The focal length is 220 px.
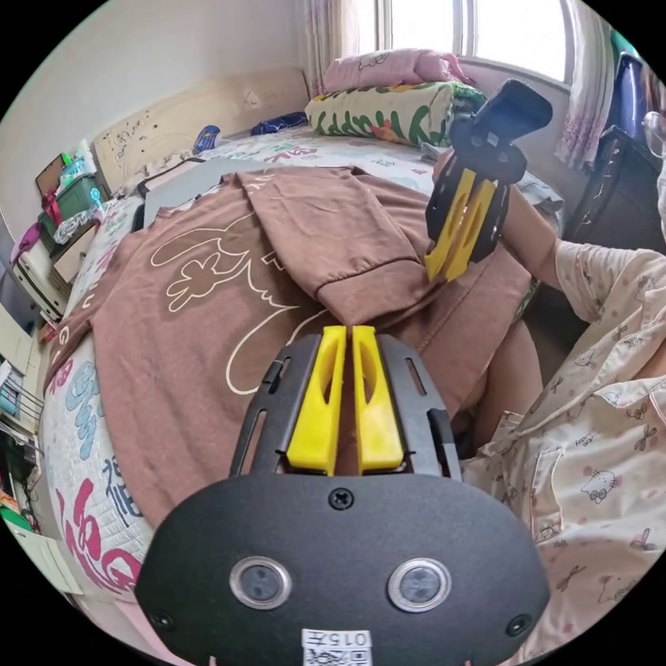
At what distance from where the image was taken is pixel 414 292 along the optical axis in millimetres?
240

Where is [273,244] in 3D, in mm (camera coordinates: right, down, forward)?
(-95, -137, 330)

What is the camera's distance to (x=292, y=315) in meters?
0.274

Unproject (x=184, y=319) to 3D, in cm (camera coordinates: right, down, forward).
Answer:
(-21.5, -1.7, 28.8)

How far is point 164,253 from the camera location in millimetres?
396

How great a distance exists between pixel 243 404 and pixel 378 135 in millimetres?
1312

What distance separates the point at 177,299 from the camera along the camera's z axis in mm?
312

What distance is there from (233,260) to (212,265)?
4.0 cm

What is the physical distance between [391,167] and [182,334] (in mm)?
741

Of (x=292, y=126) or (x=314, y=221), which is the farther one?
(x=292, y=126)

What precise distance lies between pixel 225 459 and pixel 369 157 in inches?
36.89

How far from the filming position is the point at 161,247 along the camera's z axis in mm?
411

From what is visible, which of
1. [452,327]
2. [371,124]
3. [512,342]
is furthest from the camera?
[371,124]

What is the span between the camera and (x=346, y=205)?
0.377m

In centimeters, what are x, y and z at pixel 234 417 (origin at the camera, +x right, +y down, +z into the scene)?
(-10.2, 8.7, 21.2)

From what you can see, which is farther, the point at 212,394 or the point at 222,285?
the point at 222,285

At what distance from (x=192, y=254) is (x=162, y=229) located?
0.243m

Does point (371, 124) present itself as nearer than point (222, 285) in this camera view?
No

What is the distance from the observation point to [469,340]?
0.216 m

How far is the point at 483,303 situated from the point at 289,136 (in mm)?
1713

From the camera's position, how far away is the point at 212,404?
0.724 feet

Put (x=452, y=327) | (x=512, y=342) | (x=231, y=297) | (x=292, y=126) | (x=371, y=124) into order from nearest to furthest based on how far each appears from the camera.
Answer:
(x=452, y=327) → (x=231, y=297) → (x=512, y=342) → (x=371, y=124) → (x=292, y=126)

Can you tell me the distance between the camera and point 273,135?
131.0 cm
